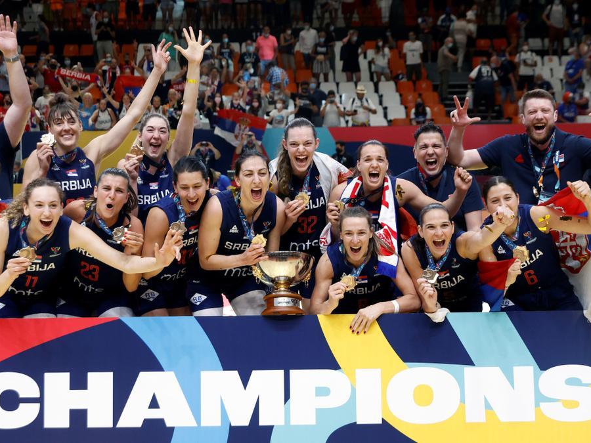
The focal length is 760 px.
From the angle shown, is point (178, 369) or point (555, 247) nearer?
point (178, 369)

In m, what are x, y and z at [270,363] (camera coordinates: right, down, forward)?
(-0.14, 0.81, 4.32)

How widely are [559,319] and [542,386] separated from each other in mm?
403

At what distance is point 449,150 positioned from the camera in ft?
19.8

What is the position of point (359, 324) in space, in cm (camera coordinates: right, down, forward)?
(36, 59, 434)

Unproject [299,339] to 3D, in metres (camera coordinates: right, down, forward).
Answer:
(0.02, 0.68, 4.36)

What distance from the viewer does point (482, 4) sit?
20333mm

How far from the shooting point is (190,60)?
18.8ft

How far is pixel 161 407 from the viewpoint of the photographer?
4229 millimetres

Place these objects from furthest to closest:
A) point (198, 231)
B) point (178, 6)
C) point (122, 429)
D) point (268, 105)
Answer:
point (178, 6), point (268, 105), point (198, 231), point (122, 429)

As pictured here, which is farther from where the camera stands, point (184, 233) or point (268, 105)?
point (268, 105)

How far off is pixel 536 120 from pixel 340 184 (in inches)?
61.2

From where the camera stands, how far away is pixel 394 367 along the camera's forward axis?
436 cm

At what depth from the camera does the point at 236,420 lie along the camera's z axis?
424 cm

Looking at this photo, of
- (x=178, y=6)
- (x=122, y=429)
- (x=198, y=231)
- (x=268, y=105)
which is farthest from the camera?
(x=178, y=6)

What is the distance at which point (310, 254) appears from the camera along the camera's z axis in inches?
212

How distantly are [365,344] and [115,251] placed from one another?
1560 mm

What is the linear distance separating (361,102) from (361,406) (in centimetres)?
1149

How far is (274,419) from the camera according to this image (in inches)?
168

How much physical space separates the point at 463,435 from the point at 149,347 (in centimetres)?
184

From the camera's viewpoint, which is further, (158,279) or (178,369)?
(158,279)

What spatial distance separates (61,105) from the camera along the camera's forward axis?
5.56 metres

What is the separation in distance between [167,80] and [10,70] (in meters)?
9.31
